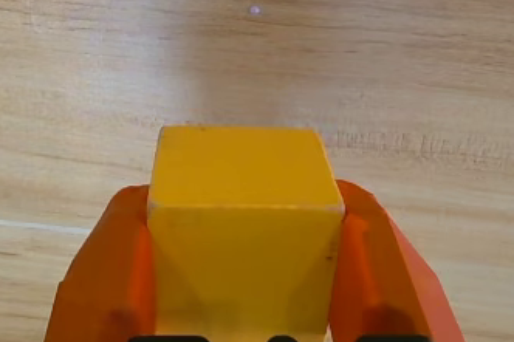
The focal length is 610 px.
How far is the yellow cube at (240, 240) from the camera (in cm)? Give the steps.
Physical span ~ 3.9 cm
Opposite edges: (152, 240), (338, 240)
Span in the image = 338 - 152 = 186 px
Distance = focal length * physical span / span in the image = 610 * 3.9 / 186 = 12.8 cm
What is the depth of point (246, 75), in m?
0.195
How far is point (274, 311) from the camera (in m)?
0.137
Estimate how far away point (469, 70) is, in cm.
19.1
